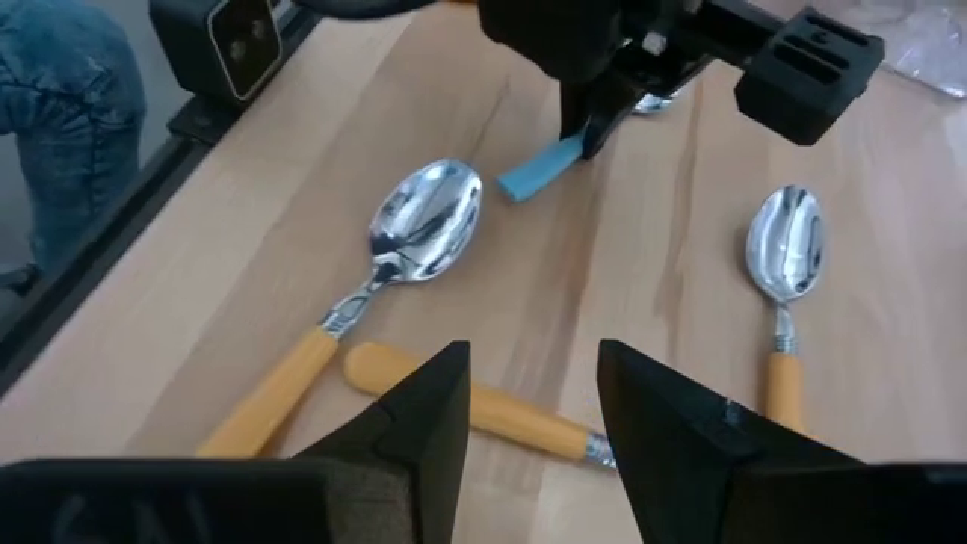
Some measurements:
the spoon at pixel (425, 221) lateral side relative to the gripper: Left
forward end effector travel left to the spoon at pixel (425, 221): 10.5 cm
